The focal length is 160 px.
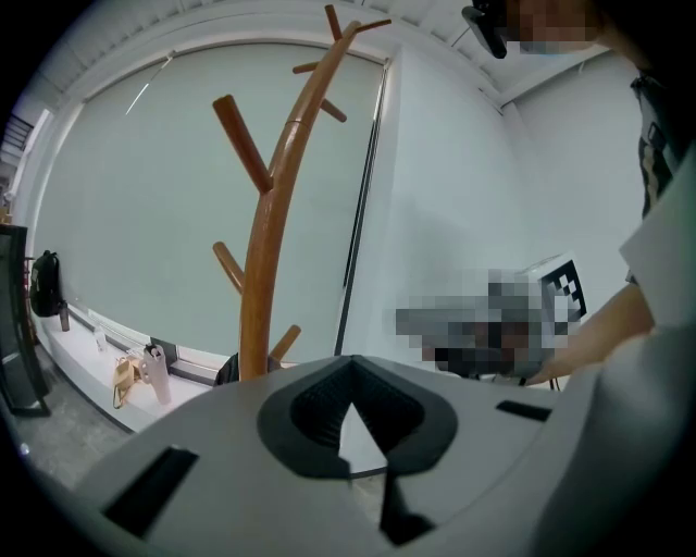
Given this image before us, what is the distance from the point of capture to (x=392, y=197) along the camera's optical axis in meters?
0.455

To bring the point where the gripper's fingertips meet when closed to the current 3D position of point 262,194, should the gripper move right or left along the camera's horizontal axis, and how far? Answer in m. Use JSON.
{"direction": "left", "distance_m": 0.087}

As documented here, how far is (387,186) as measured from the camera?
487 millimetres

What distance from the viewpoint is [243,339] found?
5.62 inches

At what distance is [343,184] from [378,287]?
47.7 cm

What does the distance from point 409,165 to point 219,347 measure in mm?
1008

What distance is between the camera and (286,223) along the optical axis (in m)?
0.597

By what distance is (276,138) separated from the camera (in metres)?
0.537

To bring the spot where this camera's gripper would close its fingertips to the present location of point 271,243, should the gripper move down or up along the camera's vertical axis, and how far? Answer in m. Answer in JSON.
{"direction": "up", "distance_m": 0.086}

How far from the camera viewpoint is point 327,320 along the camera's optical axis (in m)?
0.684

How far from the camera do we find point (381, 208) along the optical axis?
51.7cm

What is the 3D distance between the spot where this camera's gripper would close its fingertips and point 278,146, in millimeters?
210

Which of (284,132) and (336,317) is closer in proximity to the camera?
(284,132)

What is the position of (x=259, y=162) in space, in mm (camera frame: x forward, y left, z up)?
(112, 75, 99)

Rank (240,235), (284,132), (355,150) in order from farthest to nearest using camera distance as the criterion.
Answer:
1. (355,150)
2. (240,235)
3. (284,132)

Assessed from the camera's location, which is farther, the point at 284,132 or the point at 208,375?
the point at 208,375

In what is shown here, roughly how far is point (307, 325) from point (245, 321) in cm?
54.7

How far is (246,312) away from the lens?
141mm

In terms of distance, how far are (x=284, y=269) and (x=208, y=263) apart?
0.311 meters

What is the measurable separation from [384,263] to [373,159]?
0.540 meters

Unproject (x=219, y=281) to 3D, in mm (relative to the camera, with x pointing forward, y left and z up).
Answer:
(545, 503, -9)

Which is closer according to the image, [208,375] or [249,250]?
[249,250]

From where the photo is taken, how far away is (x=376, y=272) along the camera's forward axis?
48.1cm

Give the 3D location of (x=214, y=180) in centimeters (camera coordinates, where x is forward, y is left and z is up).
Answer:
(49.2, 53.6, 39.9)

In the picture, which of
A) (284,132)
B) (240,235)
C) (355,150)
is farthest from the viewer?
(355,150)

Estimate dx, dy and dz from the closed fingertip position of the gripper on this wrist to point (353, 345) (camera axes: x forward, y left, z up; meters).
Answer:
(0.466, -0.014, -0.191)

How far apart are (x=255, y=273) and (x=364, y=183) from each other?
686 millimetres
